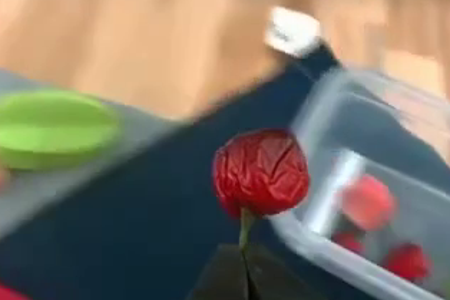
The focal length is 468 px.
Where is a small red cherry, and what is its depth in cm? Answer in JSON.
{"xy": [261, 171], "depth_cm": 11.0}
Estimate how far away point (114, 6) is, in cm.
36.3
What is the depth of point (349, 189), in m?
0.282
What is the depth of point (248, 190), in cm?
11.0
